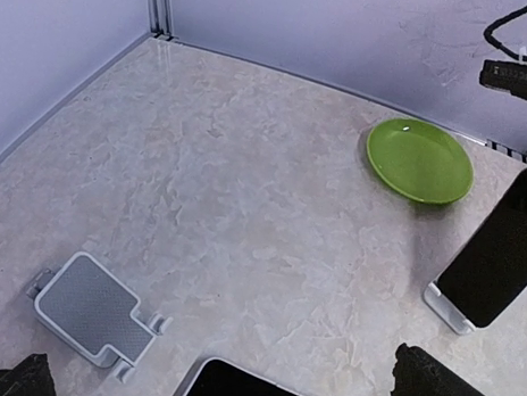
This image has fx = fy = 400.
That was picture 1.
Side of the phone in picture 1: right.
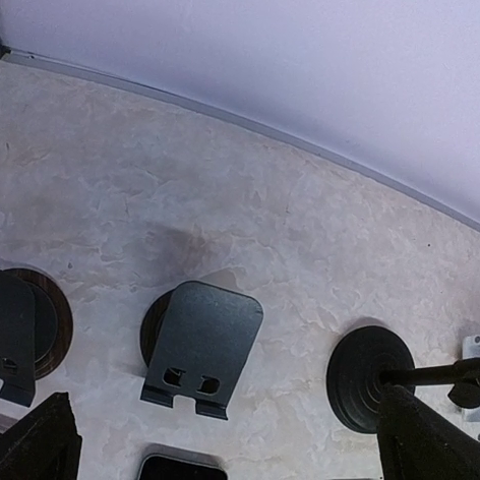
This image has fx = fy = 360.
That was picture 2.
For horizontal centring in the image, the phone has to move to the right.
